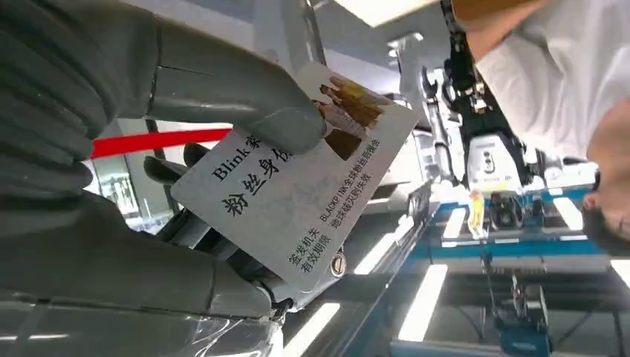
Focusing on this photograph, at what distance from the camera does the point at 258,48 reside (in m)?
1.409

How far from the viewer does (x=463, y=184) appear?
209.4cm

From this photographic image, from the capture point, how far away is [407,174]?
7.722 metres
